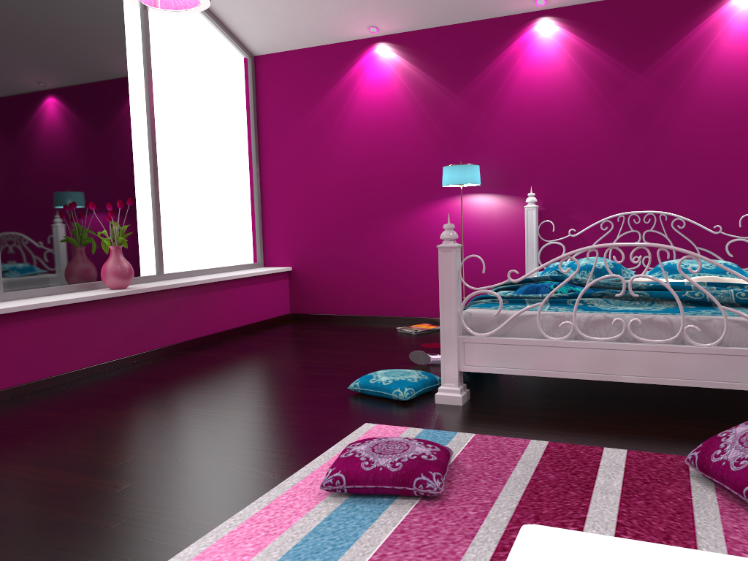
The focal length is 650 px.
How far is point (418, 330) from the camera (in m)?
5.349
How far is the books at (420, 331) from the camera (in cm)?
534.6
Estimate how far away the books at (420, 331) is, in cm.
534.6
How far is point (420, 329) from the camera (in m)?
5.334
